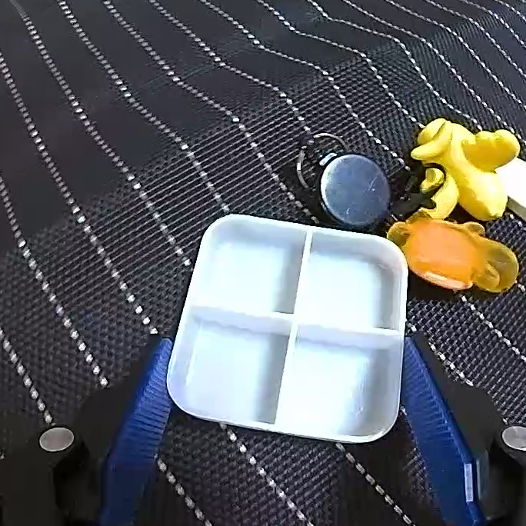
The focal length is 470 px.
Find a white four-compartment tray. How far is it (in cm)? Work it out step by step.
Location: (288, 339)
Endpoints: (277, 431), (309, 227)
Size in pixels = √((309 − 277)² + (431 − 227)²) = 206 px
Real size ≈ 5.6 cm
Depth = focal length × real size ÷ size in pixels = 470 × 5.6 ÷ 206 = 12.8 cm
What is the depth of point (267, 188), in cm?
15.1
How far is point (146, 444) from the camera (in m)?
0.092
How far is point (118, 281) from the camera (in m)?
0.131
